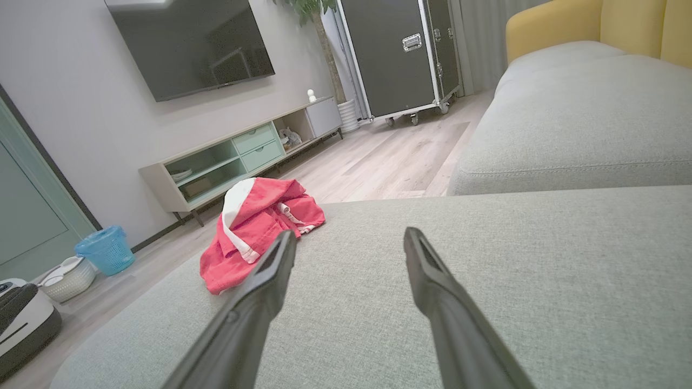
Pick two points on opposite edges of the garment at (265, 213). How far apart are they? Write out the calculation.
Real size ≈ 19.7 cm
Opposite edges: (200, 261), (302, 187)
Size in pixels = √((302 - 200)² + (261 - 187)²) = 126 px
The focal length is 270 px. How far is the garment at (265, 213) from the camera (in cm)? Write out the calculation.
Distance = focal length × real size / size in pixels = 270 × 19.7 / 126 = 42.2 cm
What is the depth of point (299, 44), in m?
2.959
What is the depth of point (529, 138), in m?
0.533
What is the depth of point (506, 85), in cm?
121.3
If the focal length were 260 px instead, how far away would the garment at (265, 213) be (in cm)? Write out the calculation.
Distance = focal length × real size / size in pixels = 260 × 19.7 / 126 = 40.7 cm
